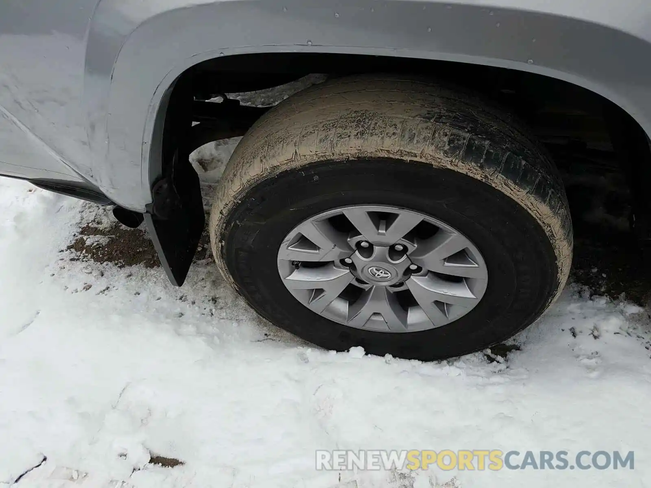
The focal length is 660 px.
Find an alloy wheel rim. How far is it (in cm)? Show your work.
Location: (383, 269)
Opposite edges: (277, 255), (486, 281)
Apparent span = sqrt((486 - 277)**2 + (281 - 255)**2) = 211 px
Physical span ~ 46.3 cm
Depth = focal length * physical span / apparent span = 660 * 46.3 / 211 = 144.8 cm
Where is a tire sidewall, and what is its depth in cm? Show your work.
Location: (405, 190)
Opposite edges: (225, 229), (556, 271)
Apparent span = sqrt((556 - 225)**2 + (271 - 229)**2) = 334 px
Physical span ~ 69.4 cm
Depth = focal length * physical span / apparent span = 660 * 69.4 / 334 = 137.1 cm
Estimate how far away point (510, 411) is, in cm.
152.5
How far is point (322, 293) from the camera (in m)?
1.52
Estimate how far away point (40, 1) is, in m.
1.13
